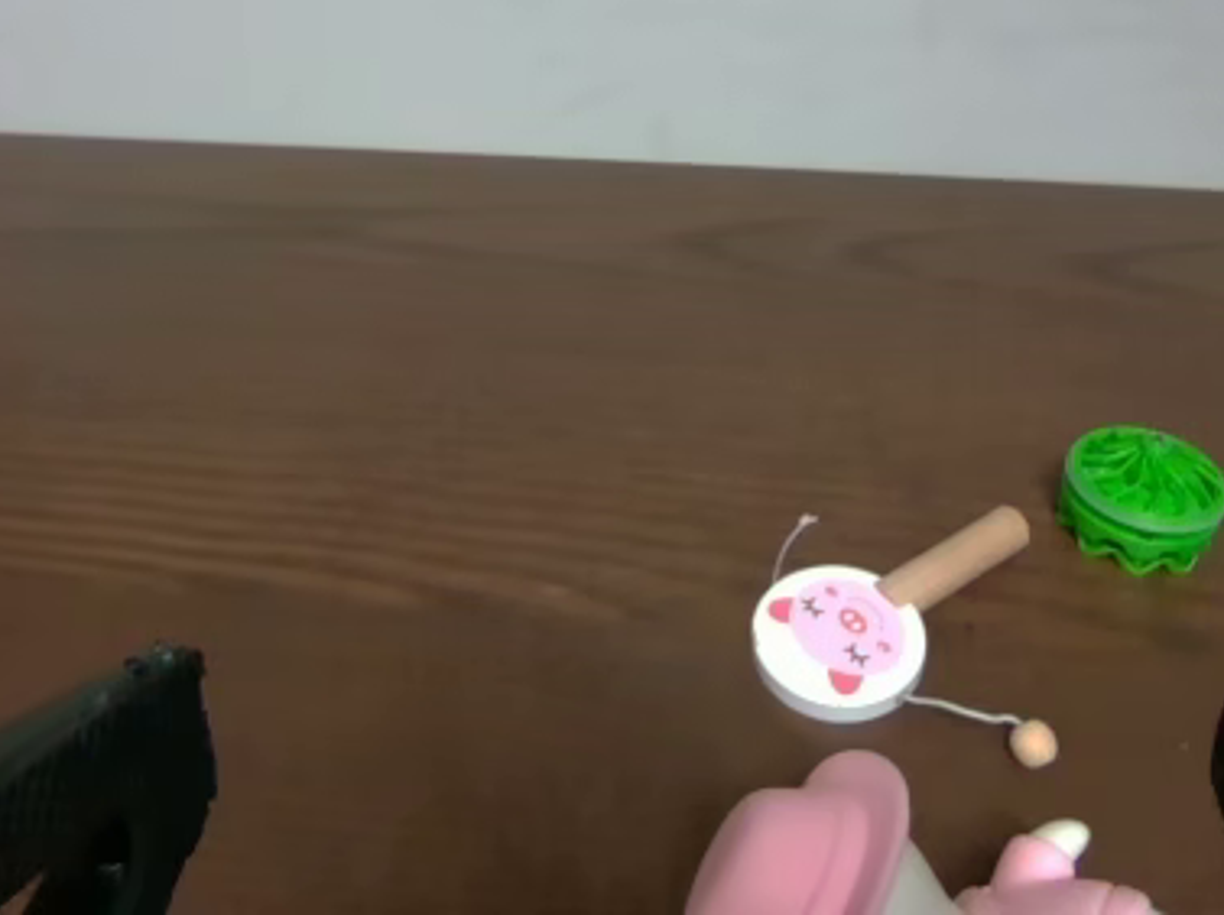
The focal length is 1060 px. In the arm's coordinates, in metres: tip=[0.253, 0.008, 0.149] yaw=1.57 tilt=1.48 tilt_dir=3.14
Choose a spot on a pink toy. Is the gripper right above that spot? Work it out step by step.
Pink toy: pixel (810, 854)
Where the gripper would land: below the image
Offset right in the image ≈ 0.026 m
Offset up in the image ≈ 0.056 m
Image right, in the arm's axes = (cos(yaw), sin(yaw)) = (cos(1.57), sin(1.57)) = (0.001, 1.000)
Image up, in the arm's axes = (-sin(yaw), cos(yaw)) = (-1.000, 0.001)
Move = offset right × image right + offset up × image up = 0.026 × (0.001, 1.000) + 0.056 × (-1.000, 0.001) = (-0.056, 0.026) m
New position = tip + move = (0.253, 0.008) + (-0.056, 0.026) = (0.197, 0.034) m
Length of the move = √((-0.056)² + 0.026²) = 0.062 m
Lined up (within 0.02 m)? 0.062 ≥ 0.02, so no
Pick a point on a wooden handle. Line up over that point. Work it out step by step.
Wooden handle: pixel (991, 540)
Where the gripper would land: below the image
Offset right in the image ≈ 0.098 m
Offset up in the image ≈ 0.190 m
Image right, in the arm's axes = (cos(yaw), sin(yaw)) = (cos(1.57), sin(1.57)) = (0.001, 1.000)
Image up, in the arm's axes = (-sin(yaw), cos(yaw)) = (-1.000, 0.001)
Move = offset right × image right + offset up × image up = 0.098 × (0.001, 1.000) + 0.190 × (-1.000, 0.001) = (-0.190, 0.098) m
New position = tip + move = (0.253, 0.008) + (-0.190, 0.098) = (0.063, 0.106) m
Length of the move = √((-0.190)² + 0.098²) = 0.214 m
Lined up to begin with (within 0.02 m)? 0.214 ≥ 0.02, so no
